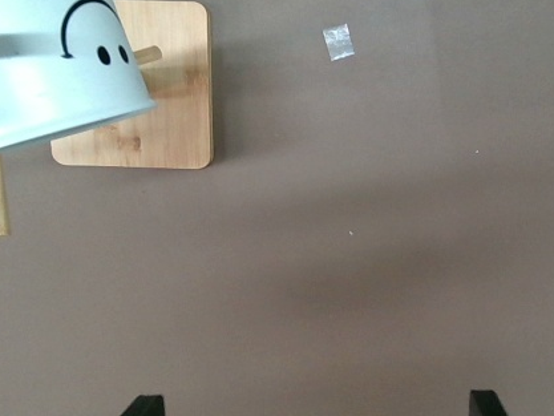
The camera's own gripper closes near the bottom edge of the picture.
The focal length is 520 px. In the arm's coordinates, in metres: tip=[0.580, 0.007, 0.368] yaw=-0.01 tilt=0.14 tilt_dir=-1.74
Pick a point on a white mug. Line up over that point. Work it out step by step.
White mug: at (44, 64)
Going straight down, the gripper lands at: (351, 187)
Gap right in the picture ≈ -0.129 m
Gap up in the picture ≈ 0.112 m
Picture right, in the arm's axes = (cos(yaw), sin(yaw)) = (cos(-0.01), sin(-0.01)) = (1.000, -0.010)
Picture up, in the arm's axes = (-sin(yaw), cos(yaw)) = (0.010, 1.000)
Move = gap right × picture right + gap up × picture up = -0.129 × (1.000, -0.010) + 0.112 × (0.010, 1.000) = (-0.128, 0.113) m
Target = tip + move = (0.580, 0.007) + (-0.128, 0.113) = (0.452, 0.120) m
Length of the move = √((-0.128)² + 0.113²) = 0.171 m
Lined up before moving (within 0.02 m)? 0.171 ≥ 0.02, so no
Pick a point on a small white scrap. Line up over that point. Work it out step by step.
Small white scrap: at (336, 36)
Going straight down, the gripper lands at: (351, 187)
Gap right in the picture ≈ -0.011 m
Gap up in the picture ≈ 0.149 m
Picture right, in the arm's axes = (cos(yaw), sin(yaw)) = (cos(-0.01), sin(-0.01)) = (1.000, -0.010)
Picture up, in the arm's axes = (-sin(yaw), cos(yaw)) = (0.010, 1.000)
Move = gap right × picture right + gap up × picture up = -0.011 × (1.000, -0.010) + 0.149 × (0.010, 1.000) = (-0.010, 0.149) m
Target = tip + move = (0.580, 0.007) + (-0.010, 0.149) = (0.570, 0.156) m
Length of the move = √((-0.010)² + 0.149²) = 0.149 m
Lined up before moving (within 0.02 m)? 0.149 ≥ 0.02, so no
